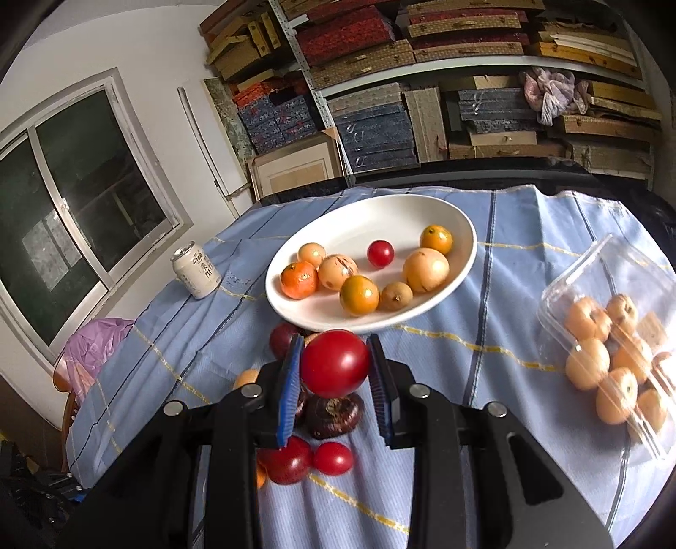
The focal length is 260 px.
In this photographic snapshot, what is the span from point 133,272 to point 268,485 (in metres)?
1.340

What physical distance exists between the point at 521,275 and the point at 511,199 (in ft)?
0.595

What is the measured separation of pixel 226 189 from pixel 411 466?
167.1 cm

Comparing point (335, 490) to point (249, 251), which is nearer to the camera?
point (335, 490)

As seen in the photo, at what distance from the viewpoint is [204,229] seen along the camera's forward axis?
54.97 inches

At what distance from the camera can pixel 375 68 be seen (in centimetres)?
91.4

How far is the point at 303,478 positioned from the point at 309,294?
196 mm

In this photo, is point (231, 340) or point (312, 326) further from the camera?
point (231, 340)

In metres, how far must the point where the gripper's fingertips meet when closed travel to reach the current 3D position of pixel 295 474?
0.102

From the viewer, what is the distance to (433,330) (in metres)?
0.222

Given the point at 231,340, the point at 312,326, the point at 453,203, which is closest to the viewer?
the point at 312,326

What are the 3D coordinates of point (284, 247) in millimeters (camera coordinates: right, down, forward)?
(-71, -45, 369)

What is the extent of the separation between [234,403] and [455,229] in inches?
11.63

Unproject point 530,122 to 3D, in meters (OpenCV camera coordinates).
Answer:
(0.910, -0.720, 0.771)

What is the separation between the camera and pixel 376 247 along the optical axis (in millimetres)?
293

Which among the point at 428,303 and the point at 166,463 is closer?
the point at 166,463

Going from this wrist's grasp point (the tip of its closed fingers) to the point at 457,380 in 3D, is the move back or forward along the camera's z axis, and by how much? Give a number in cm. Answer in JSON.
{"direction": "forward", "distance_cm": 4.7}

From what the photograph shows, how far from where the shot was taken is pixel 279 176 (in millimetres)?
1465

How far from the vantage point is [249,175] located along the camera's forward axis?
5.258 feet

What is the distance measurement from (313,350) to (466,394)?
0.445ft

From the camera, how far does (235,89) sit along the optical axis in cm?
132.7

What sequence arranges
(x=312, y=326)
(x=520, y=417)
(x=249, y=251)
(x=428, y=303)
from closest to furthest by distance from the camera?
(x=520, y=417) < (x=428, y=303) < (x=312, y=326) < (x=249, y=251)

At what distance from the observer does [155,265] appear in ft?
3.634

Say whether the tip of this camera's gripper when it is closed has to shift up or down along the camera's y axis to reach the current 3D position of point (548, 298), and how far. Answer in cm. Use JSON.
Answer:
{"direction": "up", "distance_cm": 2.3}

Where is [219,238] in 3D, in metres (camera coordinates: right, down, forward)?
(-0.289, -0.100, 0.611)

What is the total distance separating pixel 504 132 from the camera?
0.874 metres

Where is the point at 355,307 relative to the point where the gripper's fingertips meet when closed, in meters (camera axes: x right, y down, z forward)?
(0.019, -0.009, 0.109)
